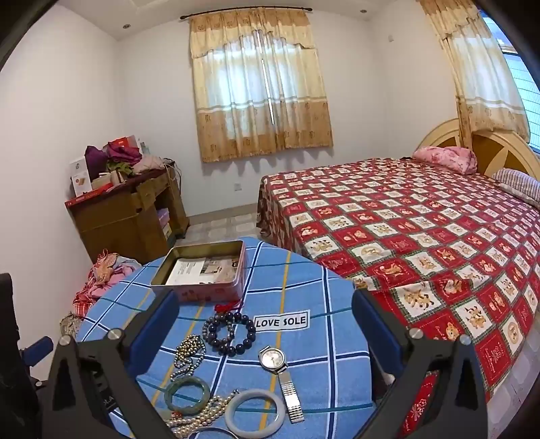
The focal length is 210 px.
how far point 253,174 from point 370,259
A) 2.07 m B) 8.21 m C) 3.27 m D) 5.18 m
A
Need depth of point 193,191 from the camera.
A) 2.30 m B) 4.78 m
A
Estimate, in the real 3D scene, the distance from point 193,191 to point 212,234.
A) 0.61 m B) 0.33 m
A
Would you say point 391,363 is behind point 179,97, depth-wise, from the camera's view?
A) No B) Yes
A
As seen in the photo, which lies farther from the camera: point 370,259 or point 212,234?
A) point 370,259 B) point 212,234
B
